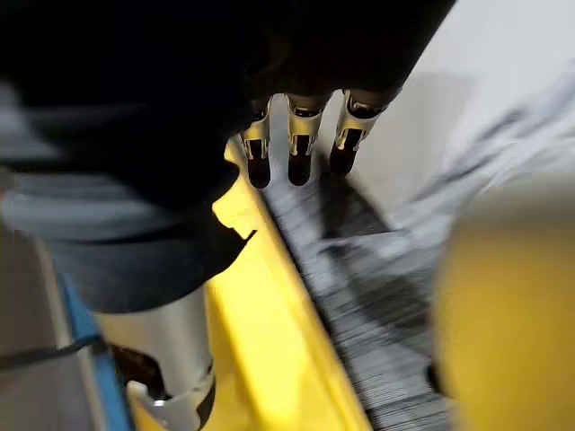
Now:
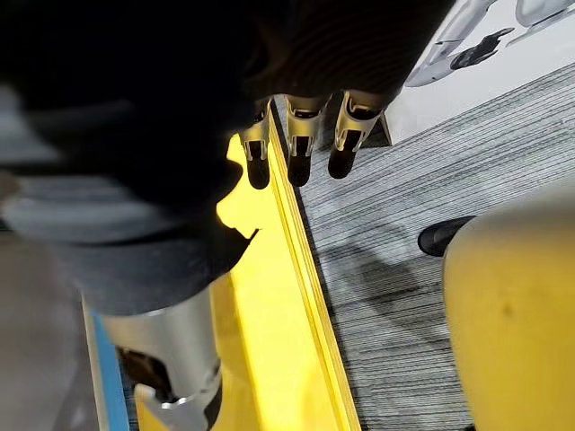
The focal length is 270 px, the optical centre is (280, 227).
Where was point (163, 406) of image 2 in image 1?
on the gripper
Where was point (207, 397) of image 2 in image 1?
on the gripper
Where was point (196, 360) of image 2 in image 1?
on the gripper
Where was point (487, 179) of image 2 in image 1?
hidden
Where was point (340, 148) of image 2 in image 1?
on the gripper
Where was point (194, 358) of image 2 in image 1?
on the gripper
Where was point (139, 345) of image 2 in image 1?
on the gripper
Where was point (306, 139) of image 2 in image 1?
on the gripper
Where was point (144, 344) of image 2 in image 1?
on the gripper
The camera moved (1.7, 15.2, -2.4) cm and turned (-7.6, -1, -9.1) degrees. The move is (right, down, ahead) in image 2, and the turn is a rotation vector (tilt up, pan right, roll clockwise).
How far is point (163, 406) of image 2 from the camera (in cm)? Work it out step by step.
Same point in image 1: it moves with the camera, so can't triangulate
Depth by eye ≈ 7.0 cm
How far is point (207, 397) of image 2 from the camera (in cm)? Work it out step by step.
Same point in image 1: it moves with the camera, so can't triangulate
Depth by eye ≈ 7.9 cm
